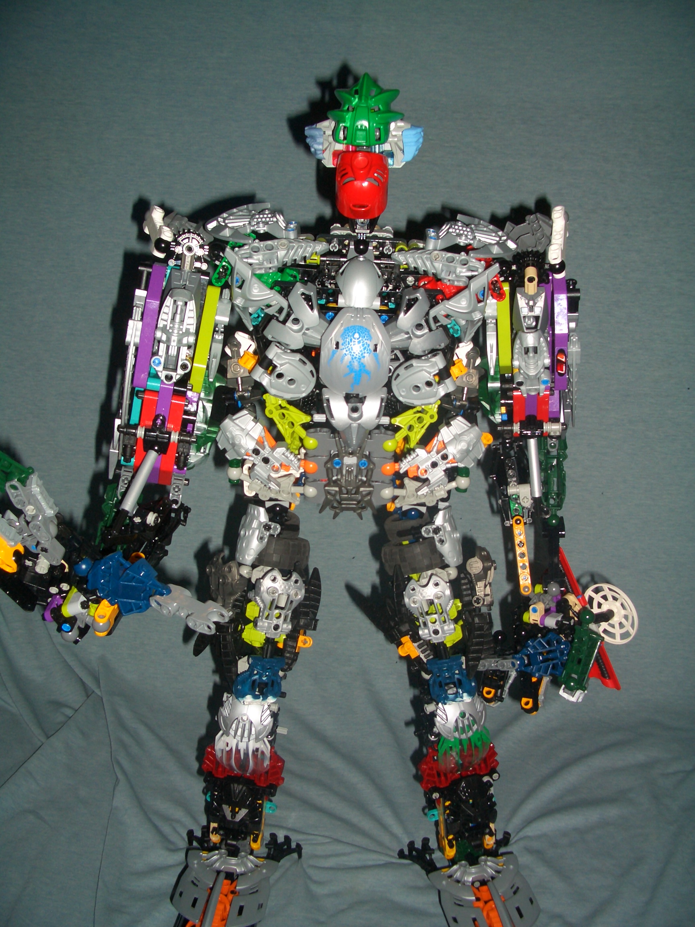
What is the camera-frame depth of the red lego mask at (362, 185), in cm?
56.5
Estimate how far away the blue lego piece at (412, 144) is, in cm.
53.2
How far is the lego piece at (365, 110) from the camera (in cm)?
52.2
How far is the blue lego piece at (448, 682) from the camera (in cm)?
64.5
